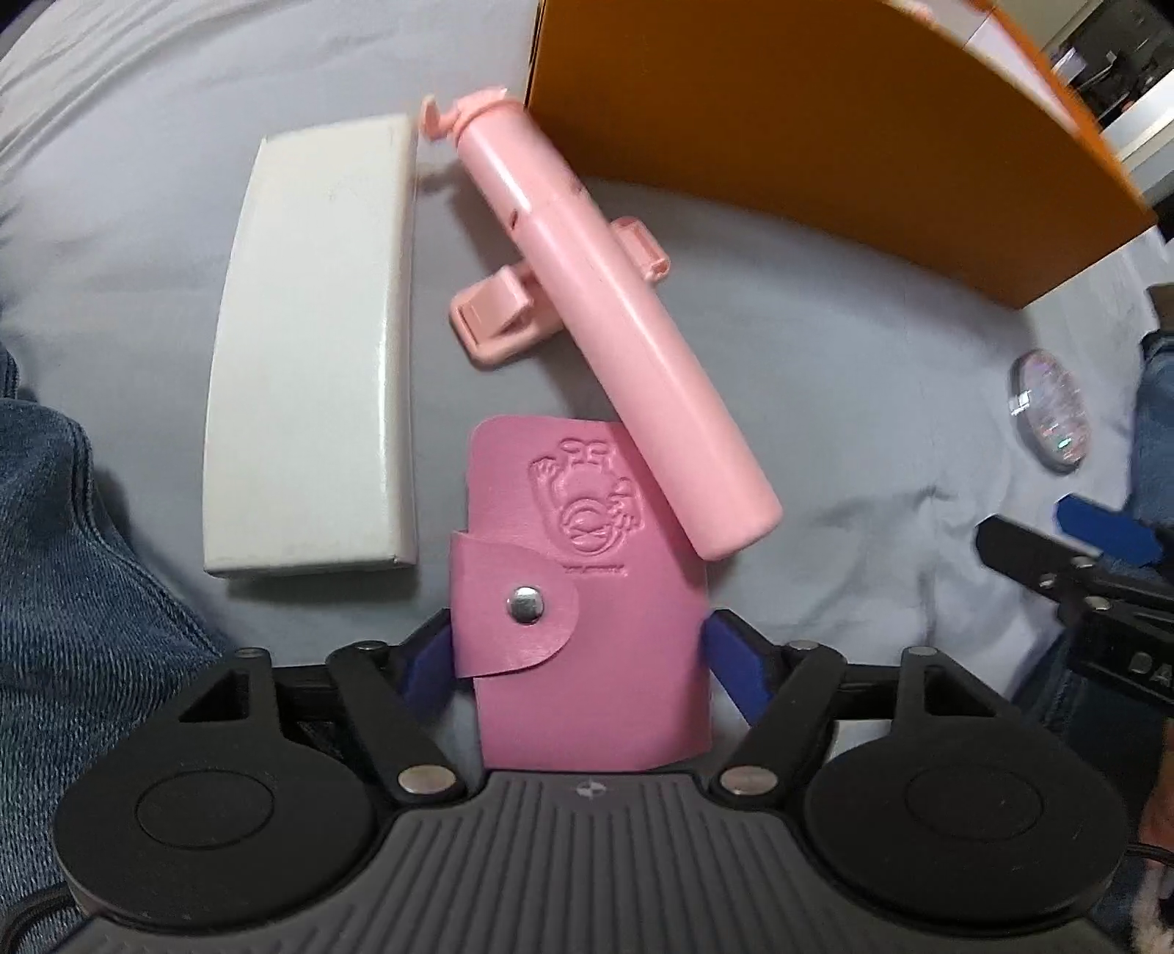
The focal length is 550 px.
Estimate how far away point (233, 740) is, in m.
0.059
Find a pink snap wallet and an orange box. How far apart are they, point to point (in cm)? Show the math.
Pink snap wallet: pixel (577, 584), depth ≈ 13.9 cm
Orange box: pixel (845, 117), depth ≈ 15.2 cm
Gap across the image ≈ 19.0 cm
Depth gap = 15.2 - 13.9 = 1.3 cm
Distance = √(gap across the image² + depth gap²) = √(19.0² + 1.3²) = 19.0 cm
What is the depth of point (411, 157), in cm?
15.4
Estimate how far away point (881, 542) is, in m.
0.192
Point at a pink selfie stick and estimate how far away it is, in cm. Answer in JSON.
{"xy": [585, 276], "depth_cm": 14.7}
